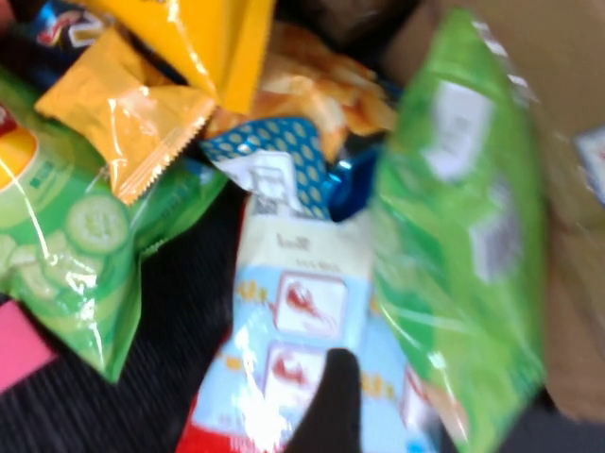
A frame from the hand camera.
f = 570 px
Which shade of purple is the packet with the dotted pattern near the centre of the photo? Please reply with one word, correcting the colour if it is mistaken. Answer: Blue
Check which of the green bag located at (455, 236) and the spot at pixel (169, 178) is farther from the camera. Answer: The spot at pixel (169, 178).
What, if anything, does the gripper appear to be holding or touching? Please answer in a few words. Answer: Apparently a shiny green packet.
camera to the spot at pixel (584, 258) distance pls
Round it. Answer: 0.29 metres.
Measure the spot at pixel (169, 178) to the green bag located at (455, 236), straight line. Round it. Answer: 0.15 metres.
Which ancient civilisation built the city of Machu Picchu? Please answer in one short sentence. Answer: Machu Picchu was built by the Inca civilisation.
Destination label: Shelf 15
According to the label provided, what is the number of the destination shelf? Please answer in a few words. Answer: Shelf 15.
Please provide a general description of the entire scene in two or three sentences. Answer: A number of brightly coloured, shiny packets, in green, yellow, orange and blue, lie jumbled together on a dark surface. A light blue and red packet with pictures of a red shellfish lies near the centre, and brown material resembling cardboard is visible on the right. Parts of the image are blurred.
